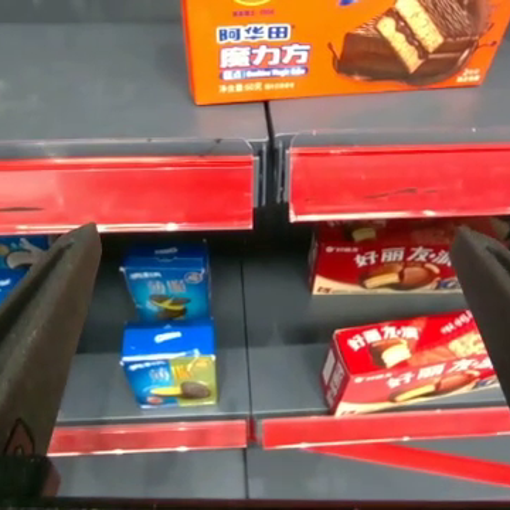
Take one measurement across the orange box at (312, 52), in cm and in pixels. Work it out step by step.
Physical size ≈ 17.3 cm
Endpoints: (187, 52), (495, 52)
Size in the image = 495 - 187 = 308 px
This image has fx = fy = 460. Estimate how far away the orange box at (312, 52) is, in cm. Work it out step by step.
Depth = focal length · physical size / size in the image = 460 · 17.3 / 308 = 25.8 cm
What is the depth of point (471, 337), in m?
0.501
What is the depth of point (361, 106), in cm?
26.2
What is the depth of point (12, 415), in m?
0.075
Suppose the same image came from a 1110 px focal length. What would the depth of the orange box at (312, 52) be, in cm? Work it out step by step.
Depth = focal length · physical size / size in the image = 1110 · 17.3 / 308 = 62.3 cm
